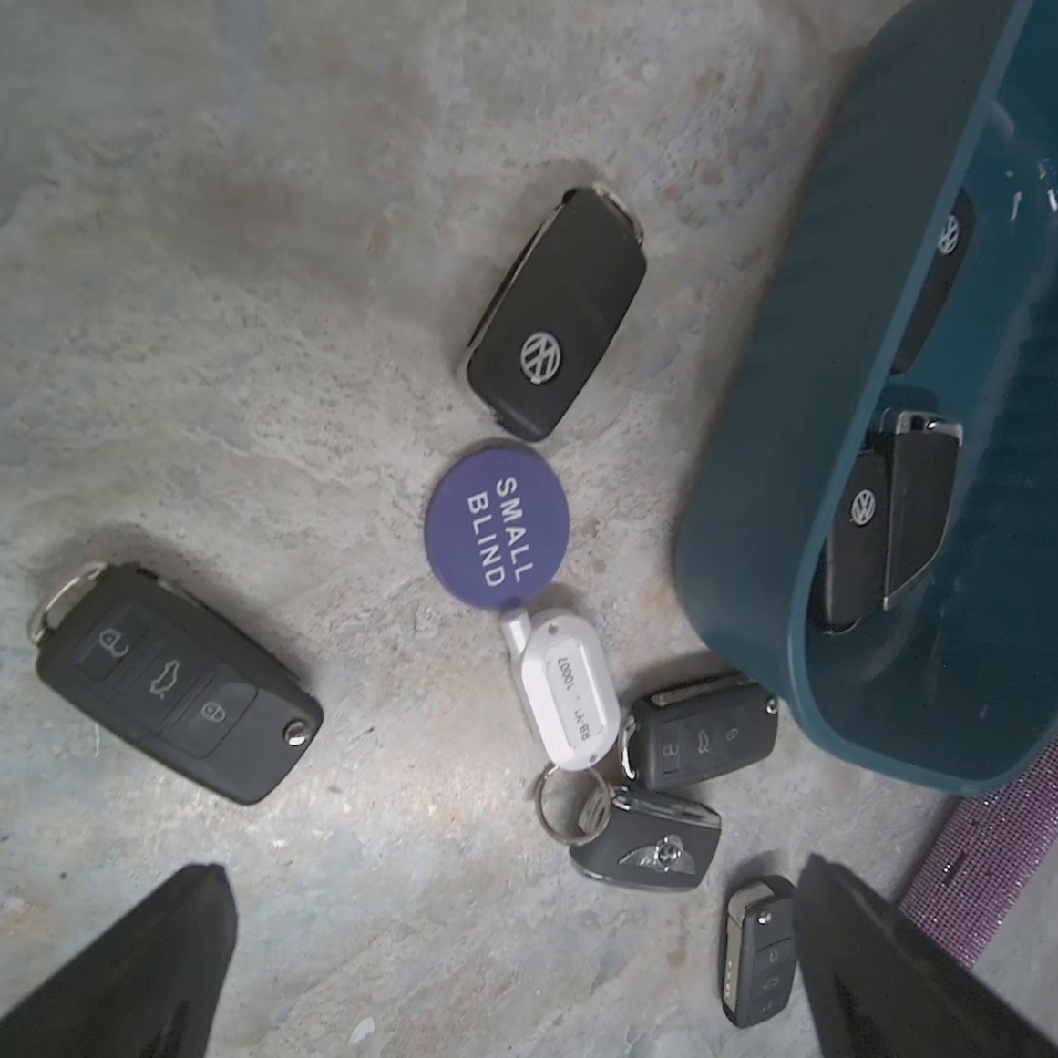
| the winged-badge fob near (652, 839) distance from the purple disc near (498, 530) | 12.0 cm |
| the white tag near (565, 697) distance from the black flip fob near (176, 670) | 11.0 cm |
| the white tag near (565, 697) width across | 3.0 cm |
| the white tag near (565, 697) overall length | 5.6 cm |
| camera proximity the winged-badge fob near (652, 839) vs the purple disc near (498, 530) | the purple disc |
| closest to lens, the black flip fob near (176, 670) or the white tag near (565, 697) | the black flip fob |
